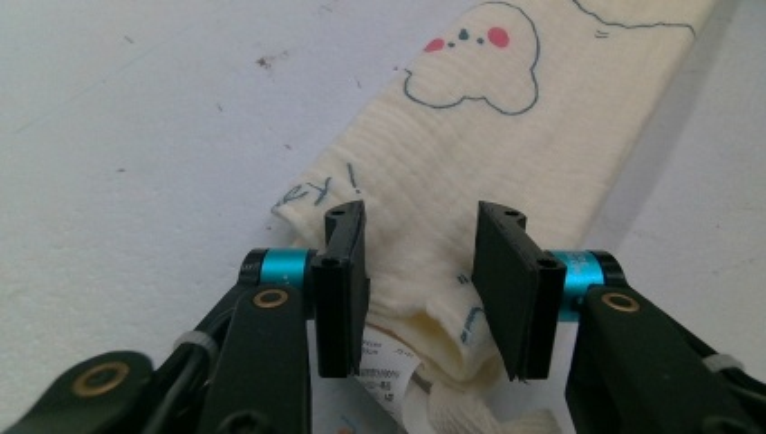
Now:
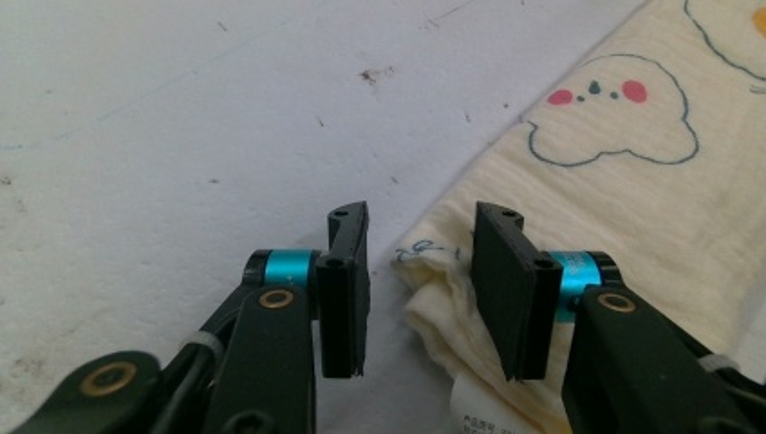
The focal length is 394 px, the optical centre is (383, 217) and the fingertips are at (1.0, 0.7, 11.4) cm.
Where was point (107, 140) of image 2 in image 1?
[22, 149]
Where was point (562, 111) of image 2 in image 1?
[435, 57]
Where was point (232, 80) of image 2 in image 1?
[137, 83]
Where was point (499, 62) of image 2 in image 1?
[388, 32]
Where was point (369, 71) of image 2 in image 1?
[265, 57]
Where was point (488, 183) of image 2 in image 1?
[367, 125]
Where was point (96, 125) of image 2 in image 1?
[12, 138]
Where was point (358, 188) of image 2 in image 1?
[255, 159]
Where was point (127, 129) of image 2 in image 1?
[41, 137]
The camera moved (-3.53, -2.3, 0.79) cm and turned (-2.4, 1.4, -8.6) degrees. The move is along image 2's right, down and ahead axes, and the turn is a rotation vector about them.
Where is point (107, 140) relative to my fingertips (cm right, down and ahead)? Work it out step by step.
Match in image 1: (22, 149)
Lens distortion: small
Corrected for the turn = (22, 149) rotated by (2.4, -1.4, 8.6) degrees = (16, 74)
Disparity in x = 16 - 107 = -91 px
Pixels from centre = 16 - 383 = -367 px
Depth = (focal length * move right - pixels from centre * move ahead) / disparity = (394 * (-3.53) - (-367) * 0.79) / (-91) = (-1390.82 - (-289.93)) / (-91) = -1100.89 / (-91) = 12.1 cm
Right of the camera = (x - centre x) * depth / focal length = (107 - 383) * 12.1 / 394 = -8.5 cm
Down from the camera = (y - centre y) * depth / focal length = (140 - 217) * 12.1 / 394 = -2.4 cm
Offset = (right, down, depth) - fingertips = (-8.5, -2.4, 12.1) - (1.0, 0.7, 11.4) = (-9.5, -3.1, 0.7) cm
If I closed now, would that point be between the fingertips? no
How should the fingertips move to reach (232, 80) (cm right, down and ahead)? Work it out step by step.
Match in image 1: (137, 83)
Lens distortion: small
Corrected for the turn = (137, 83) rotated by (2.4, -1.4, 8.6) degrees = (144, 25)
Disparity in x = 144 - 232 = -88 px
Pixels from centre = 144 - 383 = -239 px
Depth = (focal length * move right - pixels from centre * move ahead) / disparity = (394 * (-3.53) - (-239) * 0.79) / (-88) = (-1390.82 - (-188.81)) / (-88) = -1202.01 / (-88) = 13.7 cm
Right of the camera = (x - centre x) * depth / focal length = (232 - 383) * 13.7 / 394 = -5.3 cm
Down from the camera = (y - centre y) * depth / focal length = (80 - 217) * 13.7 / 394 = -4.8 cm
Offset = (right, down, depth) - fingertips = (-5.3, -4.8, 13.7) - (1.0, 0.7, 11.4) = (-6.3, -5.5, 2.3) cm
If I closed now, would that point be between the fingertips? no
